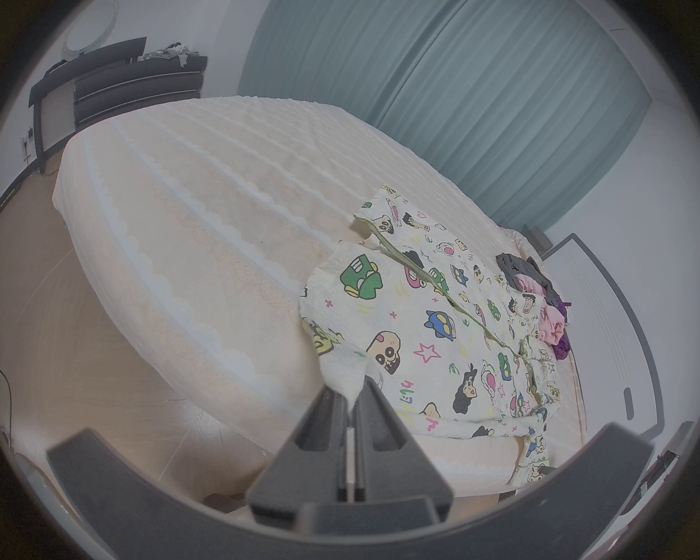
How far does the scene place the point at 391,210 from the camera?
0.326 meters

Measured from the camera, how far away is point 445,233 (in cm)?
38.1

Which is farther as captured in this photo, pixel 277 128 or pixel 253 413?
pixel 277 128

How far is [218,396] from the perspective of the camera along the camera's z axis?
0.338 feet

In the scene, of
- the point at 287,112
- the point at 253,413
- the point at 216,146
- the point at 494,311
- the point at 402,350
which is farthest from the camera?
the point at 287,112

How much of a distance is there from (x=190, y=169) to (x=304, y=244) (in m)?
0.191

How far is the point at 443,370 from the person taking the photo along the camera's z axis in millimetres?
173

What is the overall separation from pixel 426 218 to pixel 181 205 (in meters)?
0.422

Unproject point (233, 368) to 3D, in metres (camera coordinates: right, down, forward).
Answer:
(-0.079, 0.060, 0.110)

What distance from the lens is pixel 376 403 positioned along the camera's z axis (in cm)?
6.7

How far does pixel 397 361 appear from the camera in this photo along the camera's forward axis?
162 mm

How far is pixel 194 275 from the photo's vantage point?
0.125m

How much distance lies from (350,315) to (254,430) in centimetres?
11.6

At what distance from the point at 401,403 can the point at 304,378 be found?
8.0 centimetres

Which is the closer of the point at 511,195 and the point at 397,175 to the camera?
the point at 397,175

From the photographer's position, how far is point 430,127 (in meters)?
1.122

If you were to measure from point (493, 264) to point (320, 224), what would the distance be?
0.563 metres

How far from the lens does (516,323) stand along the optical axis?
355 millimetres

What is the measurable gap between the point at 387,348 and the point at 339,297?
64 mm

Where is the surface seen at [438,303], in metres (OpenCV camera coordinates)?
(0.117, 0.030, 0.233)

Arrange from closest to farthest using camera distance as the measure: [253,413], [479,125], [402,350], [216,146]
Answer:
[253,413] → [402,350] → [216,146] → [479,125]

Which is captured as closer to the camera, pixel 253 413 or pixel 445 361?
pixel 253 413

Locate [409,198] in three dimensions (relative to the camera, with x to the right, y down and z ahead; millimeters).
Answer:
(153, -204, 441)
